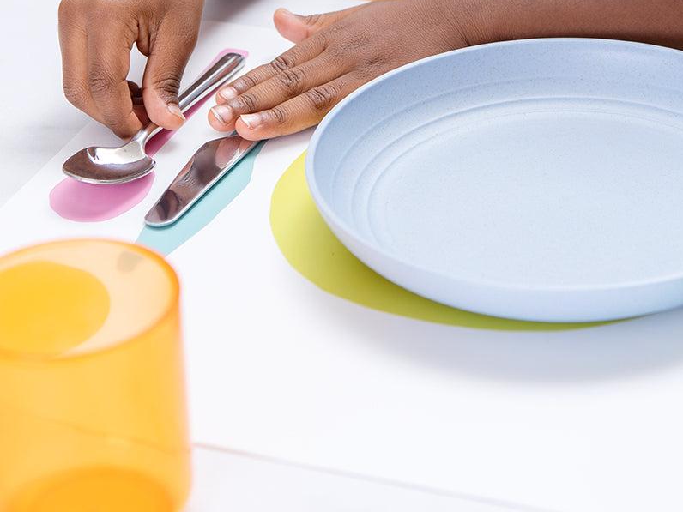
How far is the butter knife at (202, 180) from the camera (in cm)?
124.9
